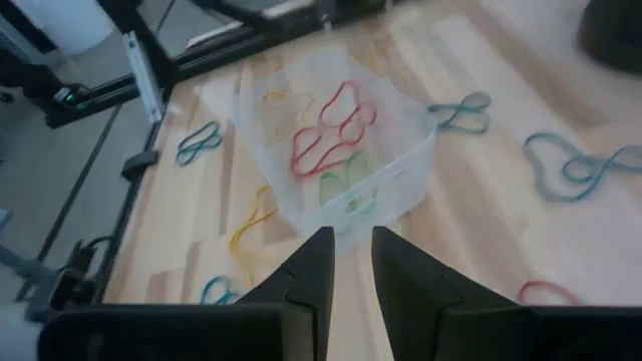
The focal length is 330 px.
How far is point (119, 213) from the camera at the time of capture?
0.426 m

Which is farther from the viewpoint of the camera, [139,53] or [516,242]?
[139,53]

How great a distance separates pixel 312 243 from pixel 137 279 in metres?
0.334

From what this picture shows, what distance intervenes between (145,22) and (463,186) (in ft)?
1.853

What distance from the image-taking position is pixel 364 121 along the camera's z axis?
0.390 m

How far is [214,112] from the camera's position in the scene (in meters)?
0.508

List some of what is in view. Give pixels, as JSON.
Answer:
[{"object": "red band", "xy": [323, 132]}, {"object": "green band", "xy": [337, 185]}]

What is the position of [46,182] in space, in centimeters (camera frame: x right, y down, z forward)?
(-183.5, -1.0, 214.7)

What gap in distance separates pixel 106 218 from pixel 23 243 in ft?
6.530

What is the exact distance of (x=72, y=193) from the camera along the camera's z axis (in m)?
1.962

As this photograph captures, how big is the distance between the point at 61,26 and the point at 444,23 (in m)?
4.225

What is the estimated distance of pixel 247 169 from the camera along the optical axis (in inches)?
15.79

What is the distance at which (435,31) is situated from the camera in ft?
1.514

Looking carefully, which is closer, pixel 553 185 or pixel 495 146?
pixel 553 185

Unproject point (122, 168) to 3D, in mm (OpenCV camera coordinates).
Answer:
(-293, -21, 476)

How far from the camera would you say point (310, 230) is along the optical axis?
24.8 cm

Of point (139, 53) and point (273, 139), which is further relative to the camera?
point (139, 53)

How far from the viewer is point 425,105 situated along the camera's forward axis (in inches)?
14.83
